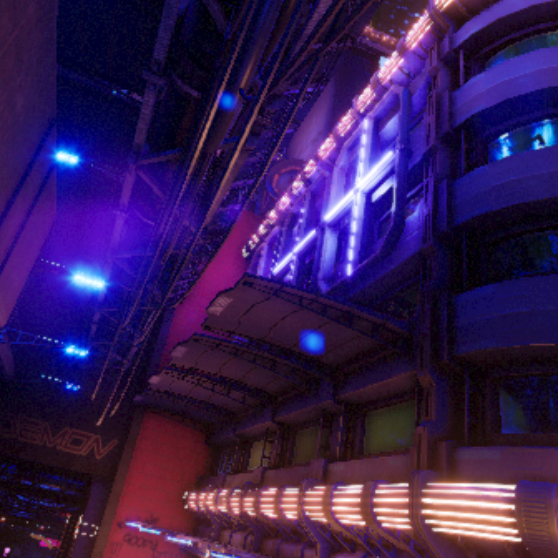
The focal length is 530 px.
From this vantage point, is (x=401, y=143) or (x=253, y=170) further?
(x=253, y=170)

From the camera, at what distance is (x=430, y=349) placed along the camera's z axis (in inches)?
446

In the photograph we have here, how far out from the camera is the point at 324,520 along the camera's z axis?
44.5ft

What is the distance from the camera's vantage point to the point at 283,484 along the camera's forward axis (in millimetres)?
17519

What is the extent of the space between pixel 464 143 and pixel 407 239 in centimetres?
284

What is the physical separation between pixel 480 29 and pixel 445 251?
6.54 meters

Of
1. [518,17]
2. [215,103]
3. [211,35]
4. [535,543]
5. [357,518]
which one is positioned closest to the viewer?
[215,103]

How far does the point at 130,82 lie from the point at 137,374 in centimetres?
1928

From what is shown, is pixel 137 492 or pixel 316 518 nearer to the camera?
pixel 316 518

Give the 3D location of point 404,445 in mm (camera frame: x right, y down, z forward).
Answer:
(2880, 3739, 13114)

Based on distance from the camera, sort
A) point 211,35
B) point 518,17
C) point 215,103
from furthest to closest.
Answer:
point 518,17 → point 211,35 → point 215,103

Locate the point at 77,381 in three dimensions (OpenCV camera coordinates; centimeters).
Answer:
(-1096, 528, 2950)

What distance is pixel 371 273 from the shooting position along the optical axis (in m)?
15.7

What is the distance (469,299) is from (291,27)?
9.76 meters

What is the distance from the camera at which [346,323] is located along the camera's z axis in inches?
504

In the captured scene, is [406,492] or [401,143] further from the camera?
[401,143]

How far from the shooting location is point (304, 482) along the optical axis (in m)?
14.5

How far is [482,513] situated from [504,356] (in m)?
2.83

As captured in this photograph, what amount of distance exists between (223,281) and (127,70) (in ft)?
59.5

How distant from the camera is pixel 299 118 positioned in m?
15.0

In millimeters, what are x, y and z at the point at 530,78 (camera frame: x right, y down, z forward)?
(5886, -4743, 12076)

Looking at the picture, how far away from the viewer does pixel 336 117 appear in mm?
34061

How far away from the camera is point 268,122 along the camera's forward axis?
343 inches
